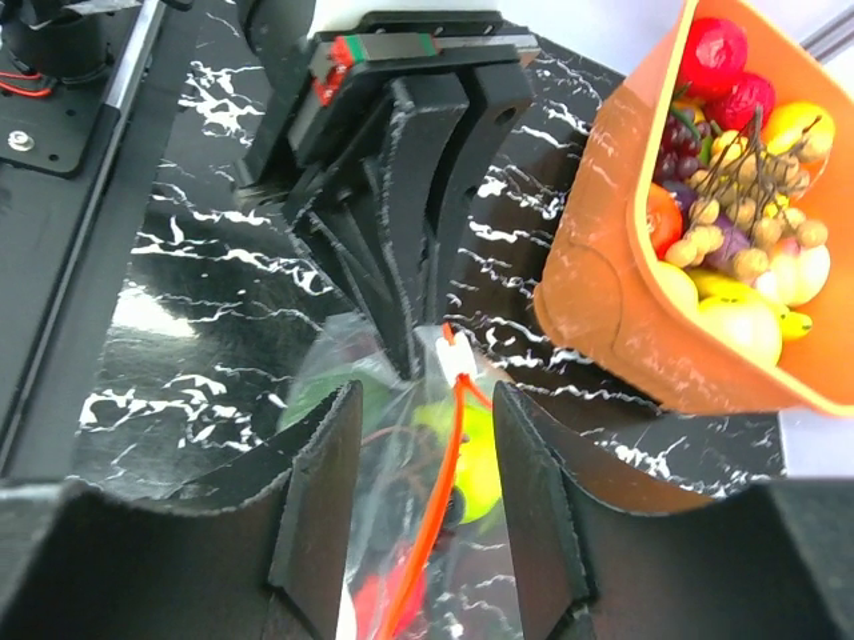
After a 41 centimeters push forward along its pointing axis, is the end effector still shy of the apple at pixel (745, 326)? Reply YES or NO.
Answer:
NO
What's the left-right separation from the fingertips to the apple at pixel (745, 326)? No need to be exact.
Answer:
Right by 25 centimeters
